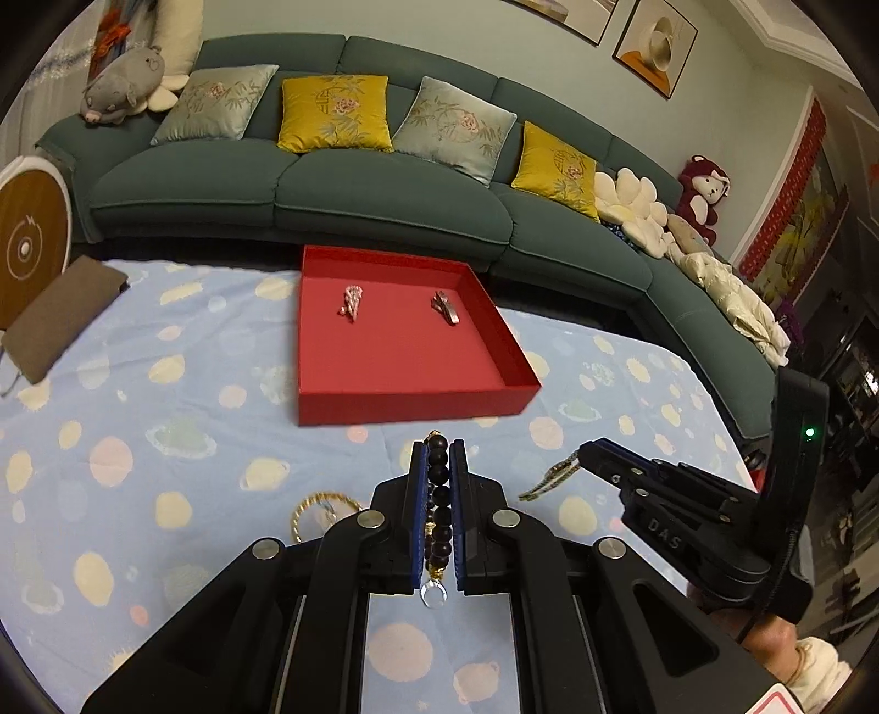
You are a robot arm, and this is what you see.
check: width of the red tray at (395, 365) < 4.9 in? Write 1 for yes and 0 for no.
0

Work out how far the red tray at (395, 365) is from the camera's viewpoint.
Its depth is about 37.2 cm.

